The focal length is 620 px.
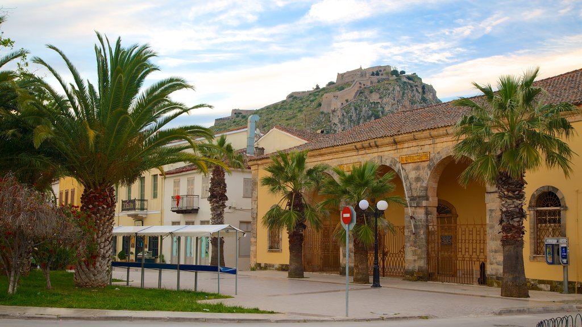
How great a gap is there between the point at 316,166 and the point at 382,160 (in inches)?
112

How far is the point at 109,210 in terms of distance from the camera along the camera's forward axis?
60.0 ft

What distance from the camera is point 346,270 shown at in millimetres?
13391

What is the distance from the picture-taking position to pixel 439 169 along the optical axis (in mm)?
23750

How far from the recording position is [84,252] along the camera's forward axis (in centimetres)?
1703

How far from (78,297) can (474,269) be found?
56.6ft

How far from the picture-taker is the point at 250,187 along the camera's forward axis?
3866 cm

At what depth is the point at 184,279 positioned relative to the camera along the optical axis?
24.4 metres

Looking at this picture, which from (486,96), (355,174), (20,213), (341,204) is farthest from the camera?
(341,204)

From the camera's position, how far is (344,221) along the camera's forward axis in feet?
45.3

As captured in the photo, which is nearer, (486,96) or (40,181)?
(486,96)

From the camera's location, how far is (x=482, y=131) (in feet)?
55.3

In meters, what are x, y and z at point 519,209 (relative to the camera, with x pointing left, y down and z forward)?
(-6.38, 1.30, 17.20)

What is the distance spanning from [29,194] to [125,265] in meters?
5.97

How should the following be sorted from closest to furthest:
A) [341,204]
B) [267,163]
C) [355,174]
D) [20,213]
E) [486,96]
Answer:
[20,213] → [486,96] → [355,174] → [341,204] → [267,163]

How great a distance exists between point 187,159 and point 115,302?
18.8 feet

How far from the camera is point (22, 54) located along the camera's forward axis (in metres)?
18.9

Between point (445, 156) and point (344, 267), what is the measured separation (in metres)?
7.51

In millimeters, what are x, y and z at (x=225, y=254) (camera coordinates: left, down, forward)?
(3988, 5541, 37375)

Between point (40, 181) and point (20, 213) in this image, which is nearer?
point (20, 213)

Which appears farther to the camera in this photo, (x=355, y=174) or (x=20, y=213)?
(x=355, y=174)

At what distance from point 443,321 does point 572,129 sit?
8.32 metres

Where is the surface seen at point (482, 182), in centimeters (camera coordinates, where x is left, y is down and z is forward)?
(-810, 81, 2606)
